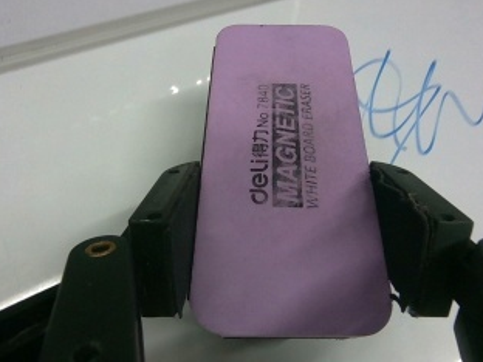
[request] What distance is there between the whiteboard @ <64, 132> and the purple-backed eraser @ <290, 282>?
(A) 5 inches
(B) 11 inches
[reply] (A) 5 inches
[request] Tell me how wide the purple-backed eraser is.
(A) 2 inches
(B) 1 inch
[reply] (A) 2 inches
[request] how far away is the whiteboard @ <64, 132> from the camera in this shot
(A) 9 inches
(B) 6 inches
(C) 13 inches
[reply] (B) 6 inches
